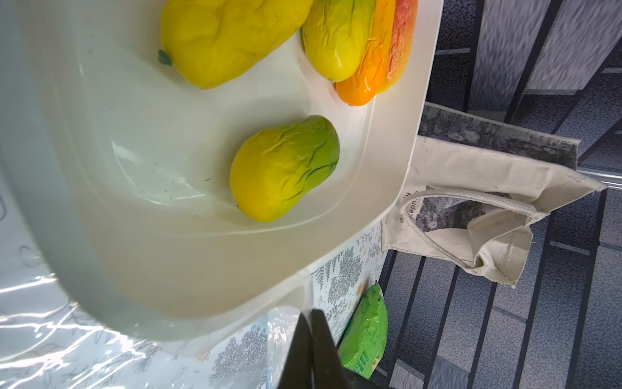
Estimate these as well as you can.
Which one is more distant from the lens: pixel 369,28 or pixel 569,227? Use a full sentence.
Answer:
Checking pixel 369,28 against pixel 569,227, the farther from the camera turns out to be pixel 569,227.
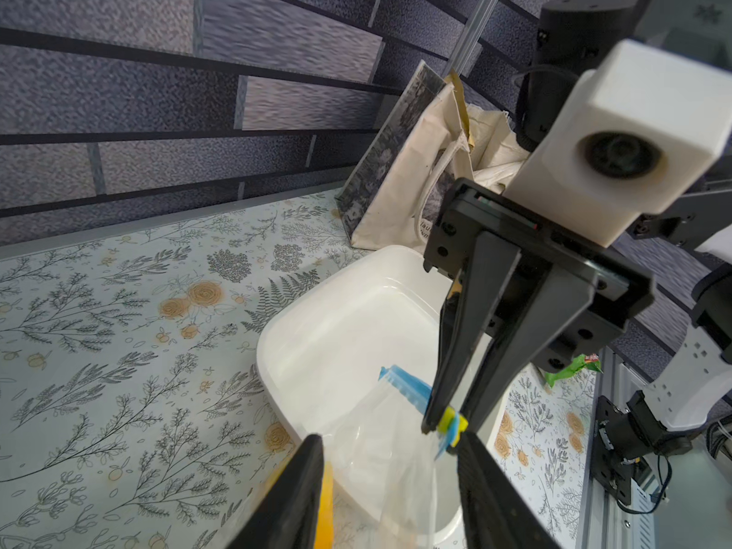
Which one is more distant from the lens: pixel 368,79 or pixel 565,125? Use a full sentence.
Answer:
Checking pixel 368,79 against pixel 565,125, the farther from the camera turns out to be pixel 368,79.
